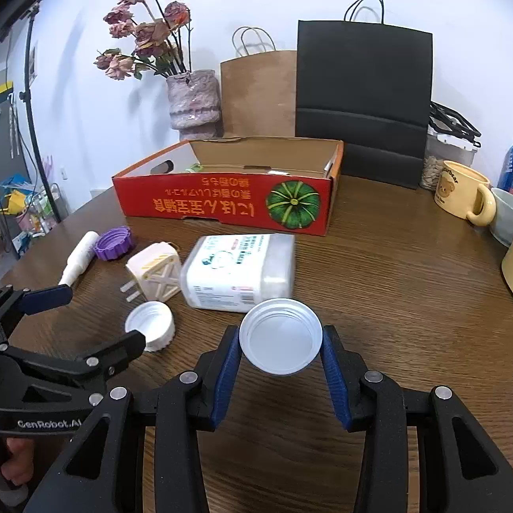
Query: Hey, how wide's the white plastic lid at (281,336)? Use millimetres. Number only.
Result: 39
